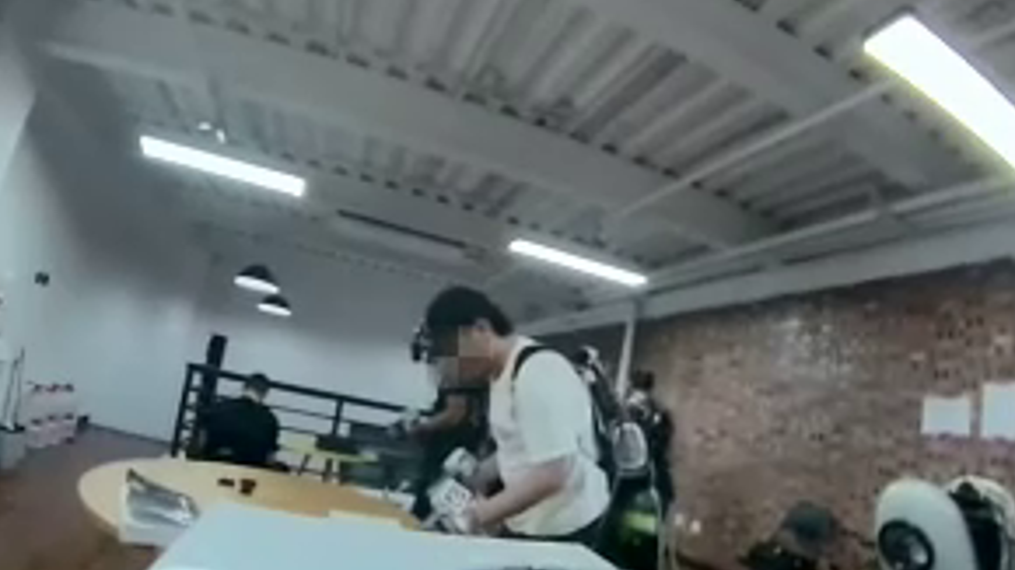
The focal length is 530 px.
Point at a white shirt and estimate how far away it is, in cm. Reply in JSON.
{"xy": [544, 421], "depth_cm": 130.4}
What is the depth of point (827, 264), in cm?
341.0
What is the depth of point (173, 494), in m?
1.09
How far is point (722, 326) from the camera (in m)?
4.30
